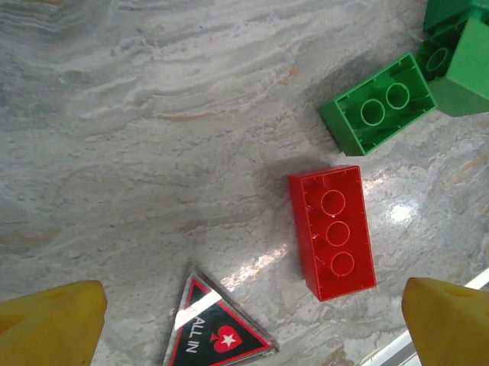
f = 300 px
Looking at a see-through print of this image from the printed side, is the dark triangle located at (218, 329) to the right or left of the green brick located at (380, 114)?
Left
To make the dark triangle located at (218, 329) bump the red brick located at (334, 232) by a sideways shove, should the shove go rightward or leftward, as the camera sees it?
Rightward
